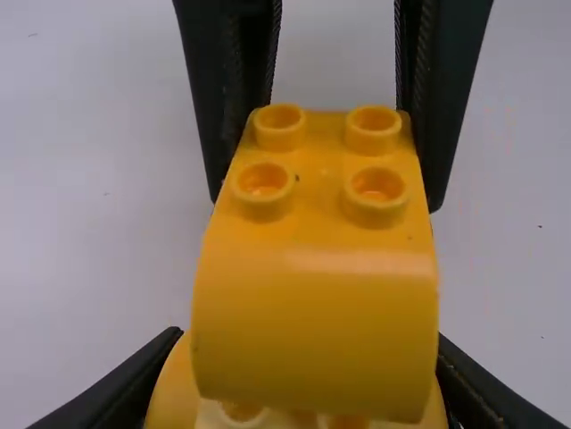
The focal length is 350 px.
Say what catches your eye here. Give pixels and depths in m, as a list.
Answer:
- curved yellow block (315, 321): 0.045 m

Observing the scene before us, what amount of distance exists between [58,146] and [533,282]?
20.0cm

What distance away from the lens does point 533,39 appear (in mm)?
196

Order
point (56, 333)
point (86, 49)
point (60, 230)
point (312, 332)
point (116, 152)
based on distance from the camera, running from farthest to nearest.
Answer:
point (86, 49)
point (116, 152)
point (60, 230)
point (56, 333)
point (312, 332)

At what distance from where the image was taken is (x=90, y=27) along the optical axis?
225 mm

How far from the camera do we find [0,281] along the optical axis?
0.120 m

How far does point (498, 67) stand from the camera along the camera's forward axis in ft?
0.598

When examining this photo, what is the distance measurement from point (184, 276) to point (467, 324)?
9.2cm

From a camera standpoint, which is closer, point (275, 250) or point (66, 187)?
point (275, 250)

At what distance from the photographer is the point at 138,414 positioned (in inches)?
2.40

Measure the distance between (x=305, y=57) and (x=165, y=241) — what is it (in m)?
0.131

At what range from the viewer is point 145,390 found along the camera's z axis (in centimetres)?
6.4

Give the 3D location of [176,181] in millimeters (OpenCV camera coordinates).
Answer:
(-48, -15, 144)

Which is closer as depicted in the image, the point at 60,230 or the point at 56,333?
the point at 56,333

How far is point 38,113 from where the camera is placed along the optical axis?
0.570ft

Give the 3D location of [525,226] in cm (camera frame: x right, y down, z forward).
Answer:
(8.4, 0.3, 12.5)

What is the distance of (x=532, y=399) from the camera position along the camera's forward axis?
0.306ft

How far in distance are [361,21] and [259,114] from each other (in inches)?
7.45
